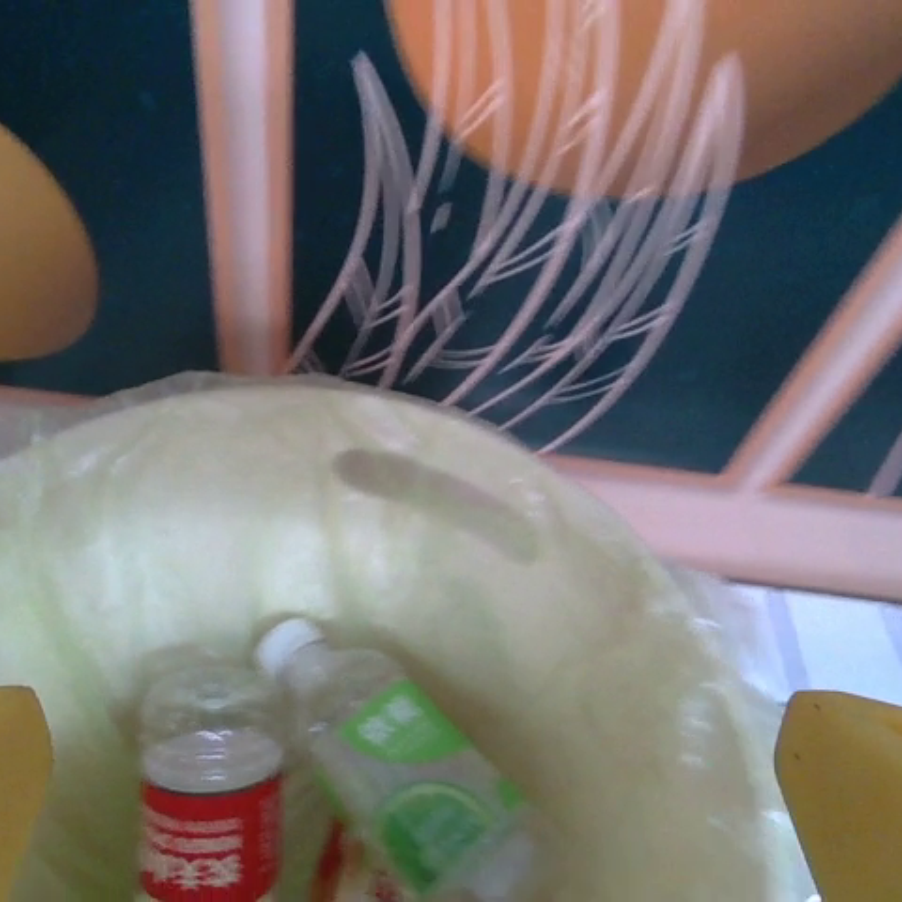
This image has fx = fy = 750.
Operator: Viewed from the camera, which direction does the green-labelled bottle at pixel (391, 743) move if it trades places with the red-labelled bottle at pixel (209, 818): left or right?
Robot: left
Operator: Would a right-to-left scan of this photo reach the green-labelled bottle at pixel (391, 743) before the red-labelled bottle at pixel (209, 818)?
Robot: yes
